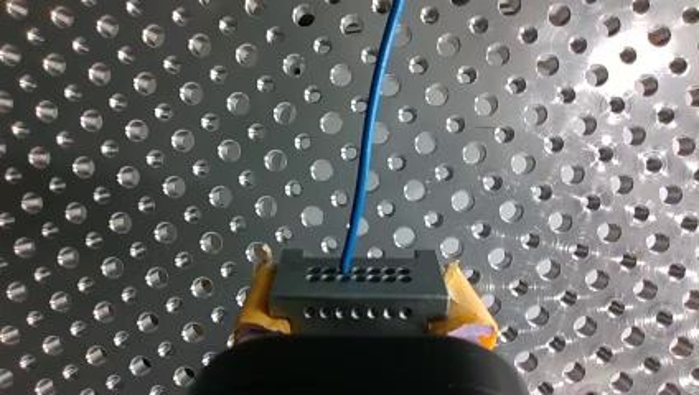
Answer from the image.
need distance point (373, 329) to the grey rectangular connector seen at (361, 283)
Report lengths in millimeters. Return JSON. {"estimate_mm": 11}
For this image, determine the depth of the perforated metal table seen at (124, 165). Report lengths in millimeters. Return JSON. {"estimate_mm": 212}
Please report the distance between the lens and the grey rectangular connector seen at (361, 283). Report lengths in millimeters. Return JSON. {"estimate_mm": 119}
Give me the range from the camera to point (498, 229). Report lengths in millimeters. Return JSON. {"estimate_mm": 206}
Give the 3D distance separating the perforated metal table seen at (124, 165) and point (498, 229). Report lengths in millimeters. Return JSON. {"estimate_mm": 160}
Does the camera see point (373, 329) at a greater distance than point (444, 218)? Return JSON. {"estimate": false}
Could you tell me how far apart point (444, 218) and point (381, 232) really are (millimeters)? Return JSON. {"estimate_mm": 27}
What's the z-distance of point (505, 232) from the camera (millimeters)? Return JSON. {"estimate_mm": 206}
